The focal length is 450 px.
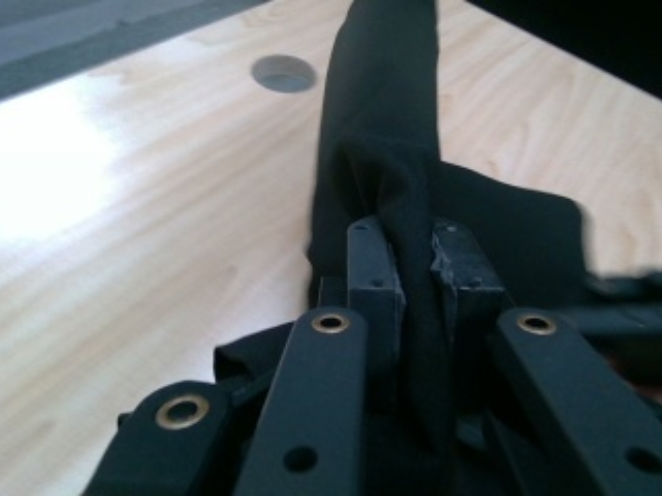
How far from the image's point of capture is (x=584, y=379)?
0.06 meters

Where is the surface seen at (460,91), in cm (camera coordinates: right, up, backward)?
(10.7, 12.9, -36.5)

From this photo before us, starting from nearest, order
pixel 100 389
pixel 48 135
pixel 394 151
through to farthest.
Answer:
1. pixel 394 151
2. pixel 100 389
3. pixel 48 135

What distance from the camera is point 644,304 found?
16.3 cm

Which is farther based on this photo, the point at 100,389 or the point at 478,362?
the point at 100,389

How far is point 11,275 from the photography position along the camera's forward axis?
0.22 metres

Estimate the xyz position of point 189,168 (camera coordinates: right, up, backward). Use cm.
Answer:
(-8.4, 4.8, -27.5)

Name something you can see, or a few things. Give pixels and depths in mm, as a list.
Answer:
- cloth (383, 106): 161 mm

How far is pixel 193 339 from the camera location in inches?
8.31

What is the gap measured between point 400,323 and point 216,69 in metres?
0.31

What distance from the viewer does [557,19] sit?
492mm

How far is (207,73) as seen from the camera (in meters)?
0.33

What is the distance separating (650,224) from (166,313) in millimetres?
318

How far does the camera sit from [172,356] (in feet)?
0.67

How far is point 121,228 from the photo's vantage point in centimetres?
24.3

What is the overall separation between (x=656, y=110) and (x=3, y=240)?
0.51 metres

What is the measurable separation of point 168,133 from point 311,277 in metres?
0.14

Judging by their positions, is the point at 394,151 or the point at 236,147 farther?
the point at 236,147
